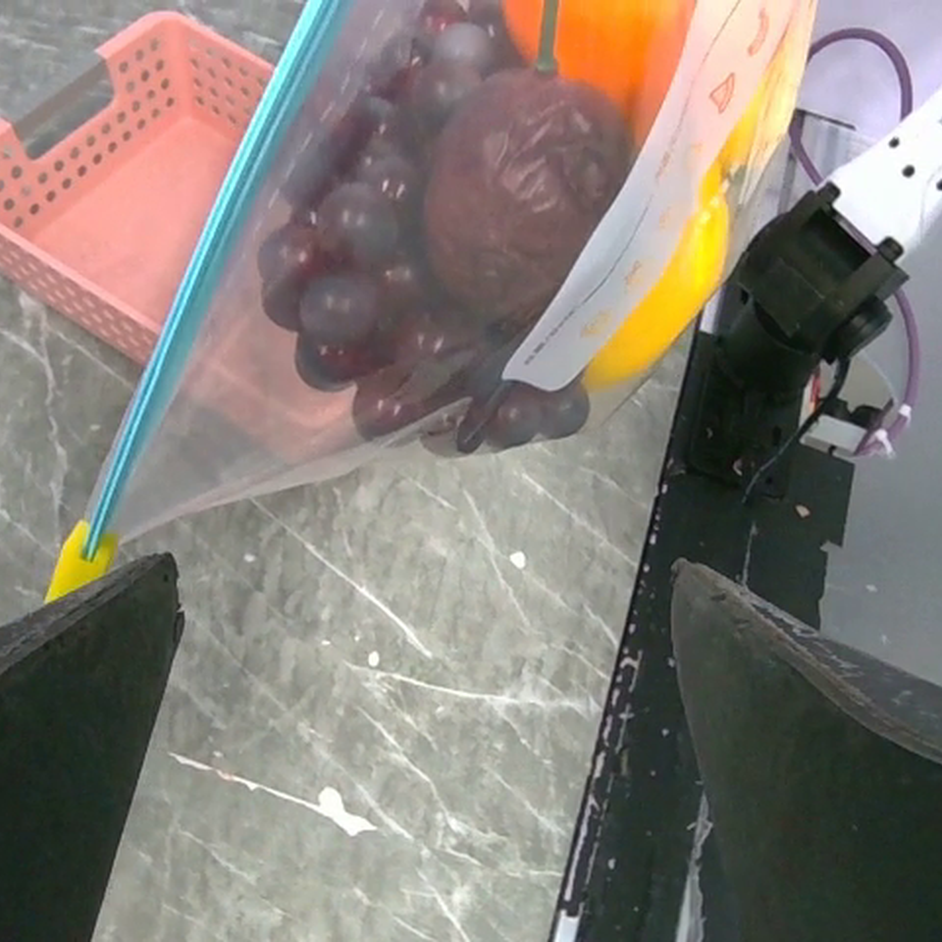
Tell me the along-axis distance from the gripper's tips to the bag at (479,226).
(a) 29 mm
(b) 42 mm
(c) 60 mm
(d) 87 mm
(d) 87 mm
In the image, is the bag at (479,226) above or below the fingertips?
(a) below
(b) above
(b) above
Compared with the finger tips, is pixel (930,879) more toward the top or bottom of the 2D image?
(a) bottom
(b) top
(a) bottom
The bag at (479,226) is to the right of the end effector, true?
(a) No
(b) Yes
(b) Yes
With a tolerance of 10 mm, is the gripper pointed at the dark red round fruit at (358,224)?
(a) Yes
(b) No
(b) No
